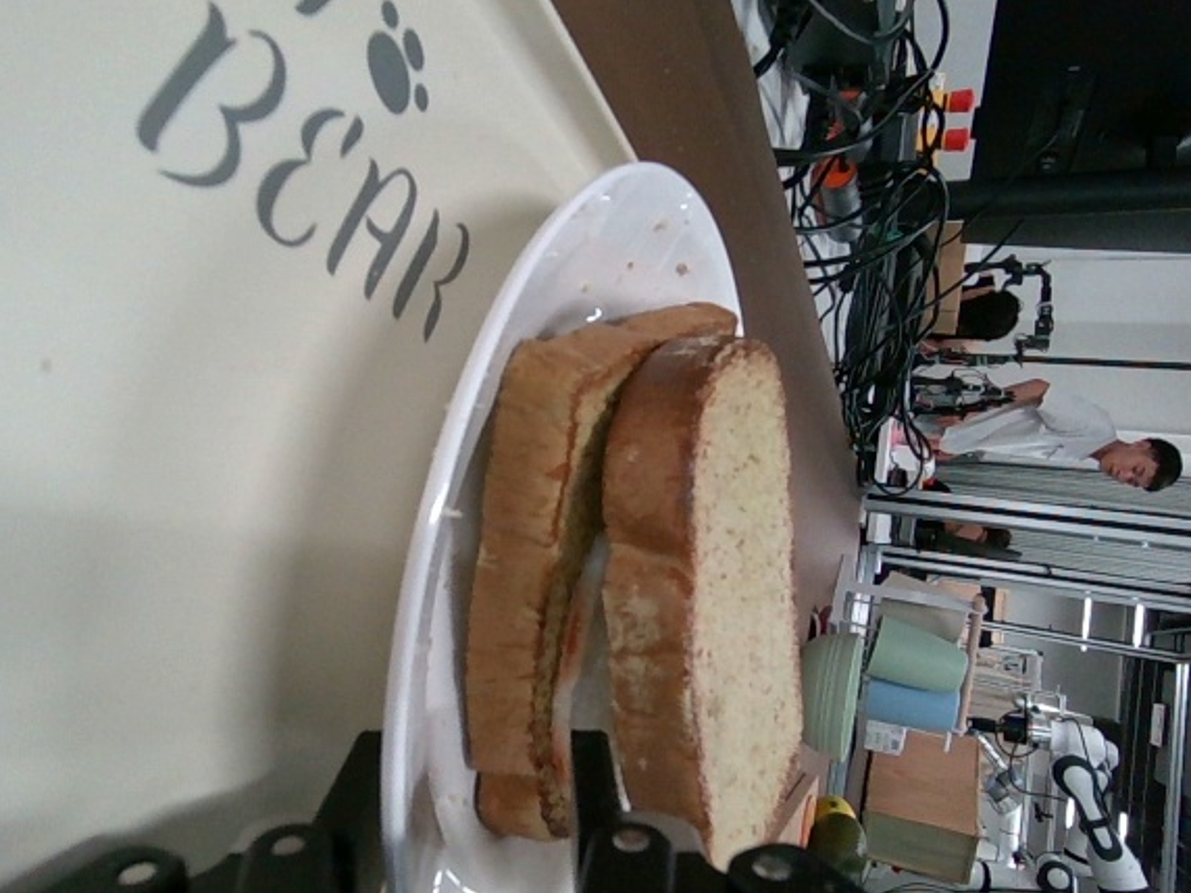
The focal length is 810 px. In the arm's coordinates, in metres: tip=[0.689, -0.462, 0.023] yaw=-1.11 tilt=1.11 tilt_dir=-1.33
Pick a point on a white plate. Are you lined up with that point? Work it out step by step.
White plate: at (636, 244)
Going straight down, the gripper lands at: (428, 759)
Gap right in the picture ≈ 0.086 m
Gap up in the picture ≈ 0.103 m
Picture right, in the arm's axes = (cos(yaw), sin(yaw)) = (cos(-1.11), sin(-1.11)) = (0.445, -0.896)
Picture up, in the arm's axes = (-sin(yaw), cos(yaw)) = (0.896, 0.445)
Move = gap right * picture right + gap up * picture up = 0.086 * (0.445, -0.896) + 0.103 * (0.896, 0.445) = (0.131, -0.031) m
Goal = tip + move = (0.689, -0.462) + (0.131, -0.031) = (0.820, -0.493) m
Distance to move = sqrt(0.131^2 + (-0.031)^2) = 0.135 m
Lined up (within 0.02 m)? 0.135 >= 0.02, so no
